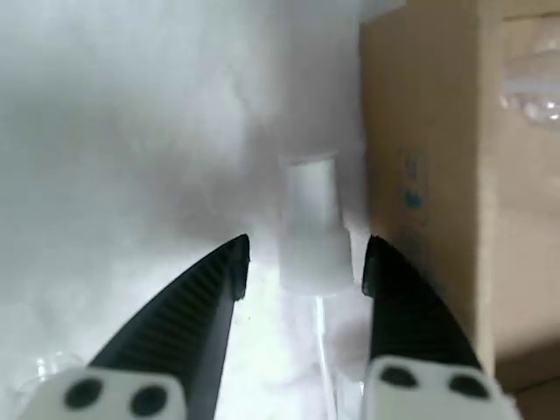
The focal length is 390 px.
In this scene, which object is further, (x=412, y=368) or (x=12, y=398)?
(x=12, y=398)

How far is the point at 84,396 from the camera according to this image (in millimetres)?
73

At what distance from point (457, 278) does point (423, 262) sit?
1.6 centimetres

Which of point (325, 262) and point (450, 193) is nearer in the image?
point (450, 193)

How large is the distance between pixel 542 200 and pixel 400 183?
0.273 feet

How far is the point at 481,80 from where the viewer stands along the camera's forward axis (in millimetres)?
81

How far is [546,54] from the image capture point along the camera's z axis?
146mm

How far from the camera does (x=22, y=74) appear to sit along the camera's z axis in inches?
4.68

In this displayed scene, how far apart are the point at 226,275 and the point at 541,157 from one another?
0.441 feet

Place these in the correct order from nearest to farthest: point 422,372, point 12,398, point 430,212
point 422,372
point 430,212
point 12,398

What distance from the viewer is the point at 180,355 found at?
88 mm

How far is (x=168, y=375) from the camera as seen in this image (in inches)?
3.25

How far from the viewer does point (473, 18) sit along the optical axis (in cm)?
8.0

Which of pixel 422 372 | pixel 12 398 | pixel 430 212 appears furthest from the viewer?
pixel 12 398

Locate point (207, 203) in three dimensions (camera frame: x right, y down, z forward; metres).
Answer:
(-0.029, -0.002, 0.141)

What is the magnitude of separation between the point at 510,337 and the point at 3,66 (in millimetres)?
220

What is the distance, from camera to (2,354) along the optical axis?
0.14 m

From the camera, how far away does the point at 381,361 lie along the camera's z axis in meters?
0.08

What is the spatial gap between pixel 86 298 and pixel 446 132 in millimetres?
127

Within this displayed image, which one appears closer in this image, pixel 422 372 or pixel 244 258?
pixel 422 372

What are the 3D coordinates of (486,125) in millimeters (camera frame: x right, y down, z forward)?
(42, -18, 84)

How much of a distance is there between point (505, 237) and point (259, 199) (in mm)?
105

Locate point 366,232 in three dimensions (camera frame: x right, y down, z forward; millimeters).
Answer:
(32, 9, 158)
